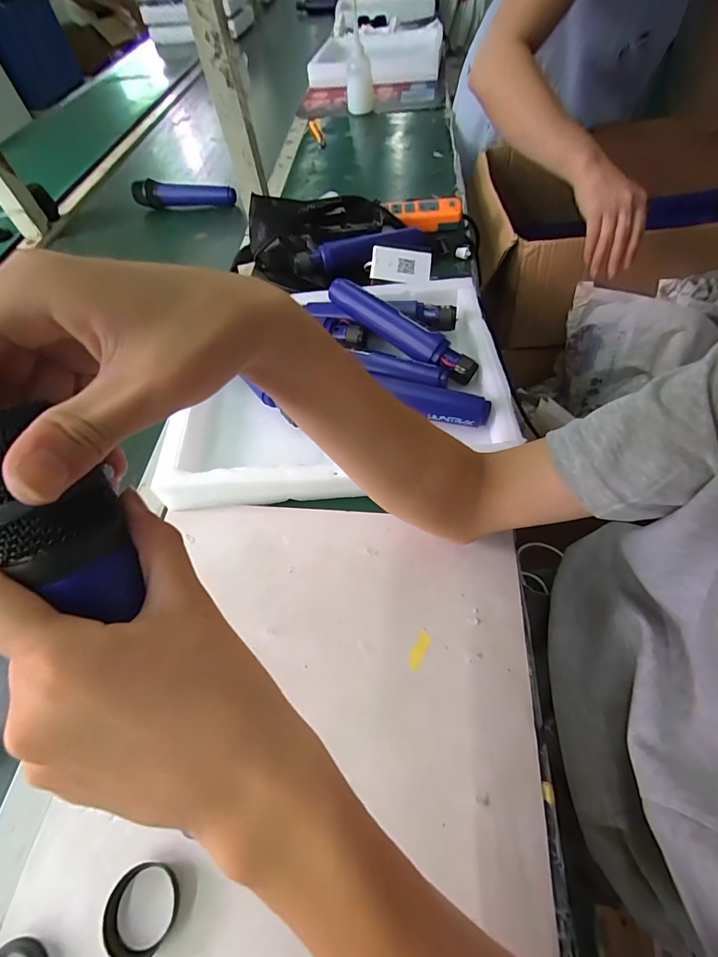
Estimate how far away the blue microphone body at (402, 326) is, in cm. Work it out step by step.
Edges: (328, 288), (474, 375)
Actual span ≈ 19.0 cm
Span in the image = sqrt((474 - 328)^2 + (375 - 288)^2) = 170 px
Focal length ≈ 400 px
Depth = focal length * actual span / span in the image = 400 * 19.0 / 170 = 44.7 cm
